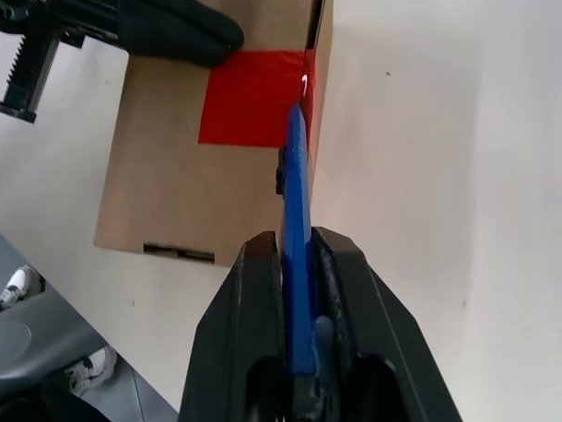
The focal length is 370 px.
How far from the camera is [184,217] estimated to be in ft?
0.53

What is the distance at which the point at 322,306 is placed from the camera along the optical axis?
72 mm

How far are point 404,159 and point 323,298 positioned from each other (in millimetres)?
148

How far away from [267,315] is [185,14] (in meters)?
0.13

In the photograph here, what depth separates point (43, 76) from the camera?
0.17 meters

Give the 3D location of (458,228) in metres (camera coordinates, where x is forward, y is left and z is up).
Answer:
(0.189, -0.091, -0.009)

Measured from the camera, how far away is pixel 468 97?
0.647 feet

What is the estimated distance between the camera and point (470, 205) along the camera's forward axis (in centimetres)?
19.0

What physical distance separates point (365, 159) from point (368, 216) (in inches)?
1.24

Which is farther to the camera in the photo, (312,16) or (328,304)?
(312,16)

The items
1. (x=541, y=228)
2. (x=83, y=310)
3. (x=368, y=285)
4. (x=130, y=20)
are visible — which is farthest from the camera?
(x=83, y=310)

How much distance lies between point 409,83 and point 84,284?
0.783 feet

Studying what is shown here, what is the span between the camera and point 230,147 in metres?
0.16

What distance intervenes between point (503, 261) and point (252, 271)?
0.16m

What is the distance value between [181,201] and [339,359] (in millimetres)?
119

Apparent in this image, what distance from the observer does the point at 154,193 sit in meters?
0.17

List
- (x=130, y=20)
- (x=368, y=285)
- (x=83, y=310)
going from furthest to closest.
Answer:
(x=83, y=310) → (x=130, y=20) → (x=368, y=285)

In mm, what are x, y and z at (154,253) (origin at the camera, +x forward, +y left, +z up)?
(163, 57, -19)

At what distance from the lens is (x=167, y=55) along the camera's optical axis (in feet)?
0.52

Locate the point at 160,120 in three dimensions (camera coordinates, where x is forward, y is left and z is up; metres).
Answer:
(0.171, 0.056, 0.043)

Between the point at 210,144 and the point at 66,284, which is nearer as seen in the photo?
the point at 210,144

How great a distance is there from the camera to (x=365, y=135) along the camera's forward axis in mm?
207

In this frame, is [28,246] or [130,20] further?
[28,246]
